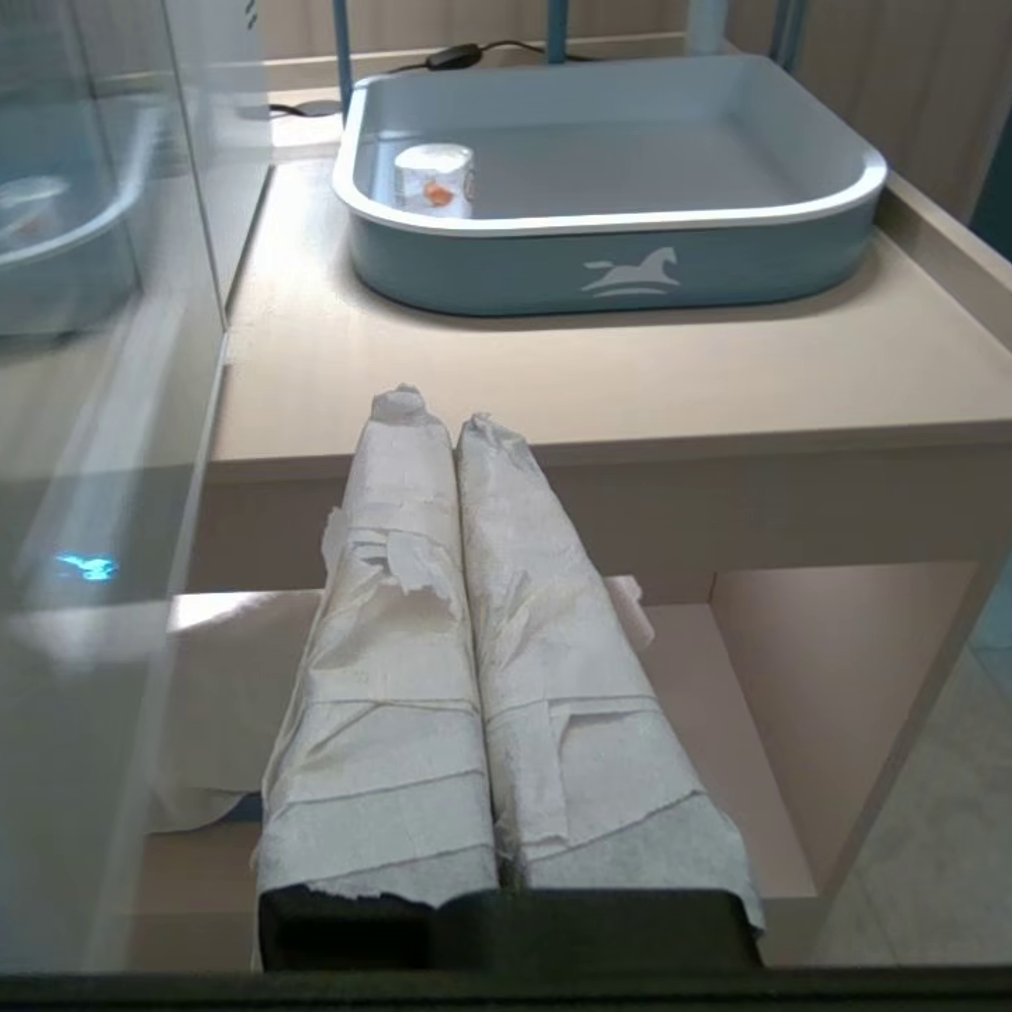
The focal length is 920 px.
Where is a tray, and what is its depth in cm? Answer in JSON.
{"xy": [678, 184], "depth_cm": 69.6}
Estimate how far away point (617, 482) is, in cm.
46.8
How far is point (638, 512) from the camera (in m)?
0.480
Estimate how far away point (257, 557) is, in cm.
50.5
